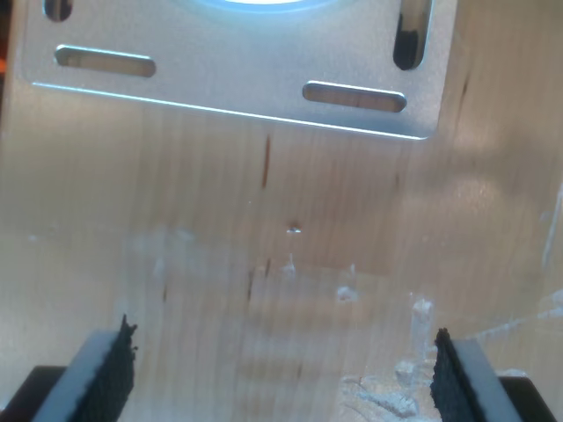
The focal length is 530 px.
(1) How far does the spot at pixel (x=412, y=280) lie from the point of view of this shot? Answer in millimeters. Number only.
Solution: 174
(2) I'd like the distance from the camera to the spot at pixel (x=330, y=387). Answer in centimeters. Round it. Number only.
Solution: 18
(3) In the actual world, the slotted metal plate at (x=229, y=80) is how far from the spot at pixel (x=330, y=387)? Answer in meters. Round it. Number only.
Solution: 0.10
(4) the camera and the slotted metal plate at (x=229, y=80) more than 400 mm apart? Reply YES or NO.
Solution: NO
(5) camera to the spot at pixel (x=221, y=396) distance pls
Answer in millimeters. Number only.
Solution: 181
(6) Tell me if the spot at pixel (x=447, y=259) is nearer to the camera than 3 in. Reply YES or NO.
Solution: NO
